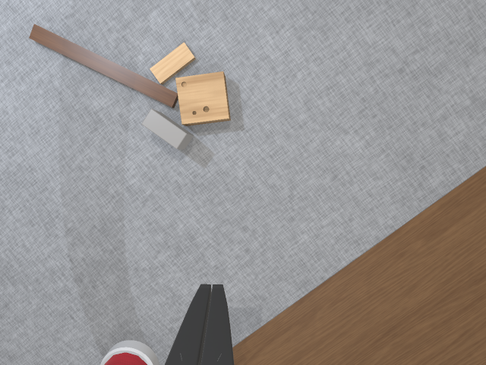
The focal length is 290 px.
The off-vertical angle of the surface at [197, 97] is 90°.
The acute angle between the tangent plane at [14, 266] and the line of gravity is 90°.
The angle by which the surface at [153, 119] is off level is 0°.
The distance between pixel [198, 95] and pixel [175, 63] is 6 centimetres.
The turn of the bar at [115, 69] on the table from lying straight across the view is 26°.
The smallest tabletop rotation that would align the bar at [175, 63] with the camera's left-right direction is 35°.
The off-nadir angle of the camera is 7°.
